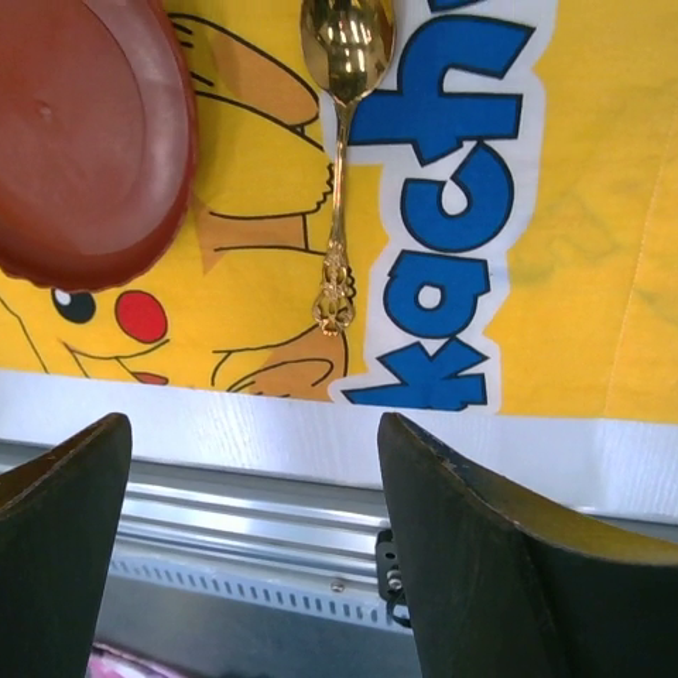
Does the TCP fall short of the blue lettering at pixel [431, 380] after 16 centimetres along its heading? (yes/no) no
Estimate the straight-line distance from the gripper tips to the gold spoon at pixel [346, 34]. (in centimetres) approximately 14.5 centimetres
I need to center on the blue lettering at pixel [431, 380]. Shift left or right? right
